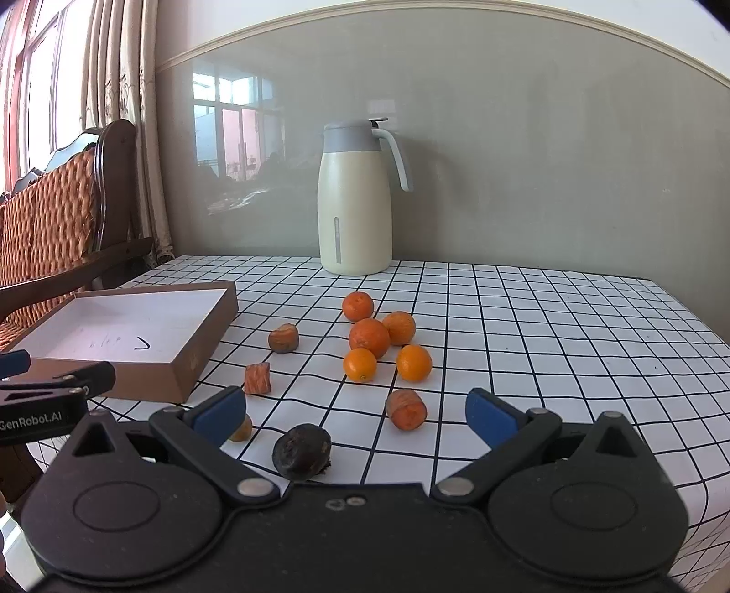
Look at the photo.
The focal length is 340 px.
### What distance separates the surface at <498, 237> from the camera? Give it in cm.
62.8 centimetres.

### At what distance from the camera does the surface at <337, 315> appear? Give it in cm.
45.6 centimetres.

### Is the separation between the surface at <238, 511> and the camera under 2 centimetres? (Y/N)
N.

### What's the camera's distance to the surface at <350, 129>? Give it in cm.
50.1 centimetres.

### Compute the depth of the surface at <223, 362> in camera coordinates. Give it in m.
0.354 metres.

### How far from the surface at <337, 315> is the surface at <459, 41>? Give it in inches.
22.7 inches.

